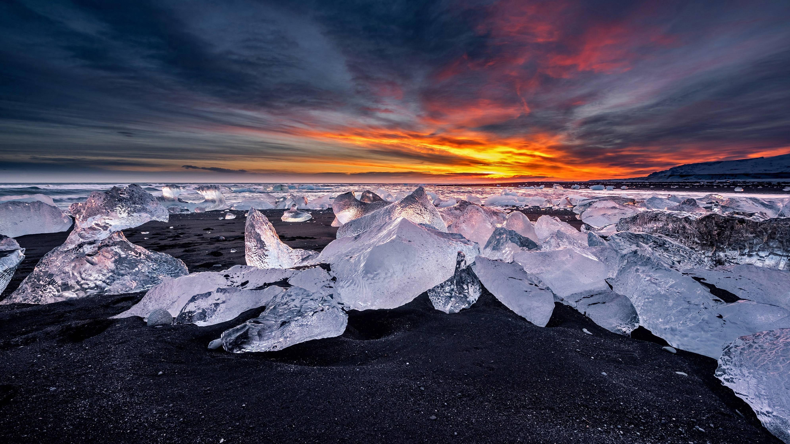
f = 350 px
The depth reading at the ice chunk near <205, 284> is 4.4 ft.
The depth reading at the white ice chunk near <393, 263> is 4.1 ft.
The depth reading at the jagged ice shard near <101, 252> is 5.0 ft.
